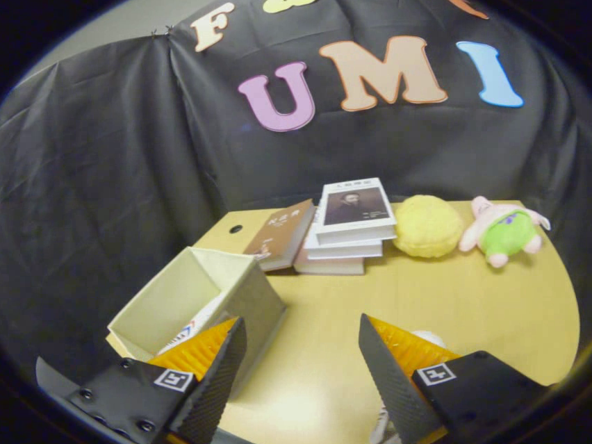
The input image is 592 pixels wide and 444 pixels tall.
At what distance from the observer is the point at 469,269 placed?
1.189 ft

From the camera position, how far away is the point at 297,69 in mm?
666

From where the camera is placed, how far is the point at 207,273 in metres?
0.46

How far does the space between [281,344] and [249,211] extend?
2.248 ft

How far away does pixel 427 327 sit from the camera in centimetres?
29.5

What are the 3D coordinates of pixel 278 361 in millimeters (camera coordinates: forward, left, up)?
(325, 32, -277)

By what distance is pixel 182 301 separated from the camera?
0.42 metres

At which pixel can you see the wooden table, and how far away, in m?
[340, 365], 0.289 m

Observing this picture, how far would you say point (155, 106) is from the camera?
2.572 ft

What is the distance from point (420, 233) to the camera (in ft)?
1.35

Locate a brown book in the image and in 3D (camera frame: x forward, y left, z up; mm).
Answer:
(281, 236), at (574, 38, -42)

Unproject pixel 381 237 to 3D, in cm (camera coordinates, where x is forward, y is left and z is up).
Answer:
(44.2, -17.4, -3.4)

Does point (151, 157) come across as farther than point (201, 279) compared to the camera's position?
Yes

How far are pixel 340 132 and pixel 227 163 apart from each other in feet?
1.91

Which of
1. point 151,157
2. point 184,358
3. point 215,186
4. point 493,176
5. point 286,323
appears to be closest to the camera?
point 184,358

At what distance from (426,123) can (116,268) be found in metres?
1.30

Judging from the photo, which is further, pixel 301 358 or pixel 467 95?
pixel 467 95

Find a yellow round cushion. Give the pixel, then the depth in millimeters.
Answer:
[427,226], 410 millimeters

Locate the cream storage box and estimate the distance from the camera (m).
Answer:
(263, 299), 0.368 m

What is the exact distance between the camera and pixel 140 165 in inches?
31.04

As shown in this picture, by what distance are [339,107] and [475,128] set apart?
0.49 m
